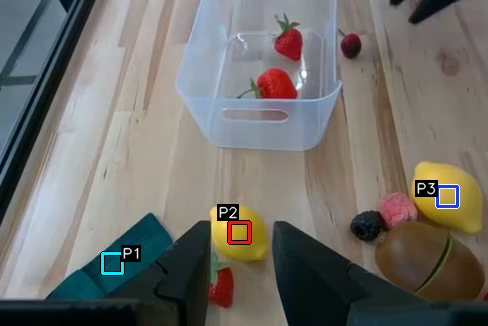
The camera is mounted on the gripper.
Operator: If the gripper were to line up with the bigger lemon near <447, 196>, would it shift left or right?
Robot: It's right for the bigger lemon near <447, 196>.
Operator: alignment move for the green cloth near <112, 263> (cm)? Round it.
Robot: 11 cm left and 12 cm down in the gripper frame.
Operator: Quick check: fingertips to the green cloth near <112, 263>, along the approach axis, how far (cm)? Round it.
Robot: Around 16 cm to go.
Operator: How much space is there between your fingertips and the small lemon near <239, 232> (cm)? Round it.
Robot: My estimate: 15 cm.
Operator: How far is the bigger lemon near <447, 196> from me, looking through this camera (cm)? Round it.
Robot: The bigger lemon near <447, 196> sits about 24 cm away.
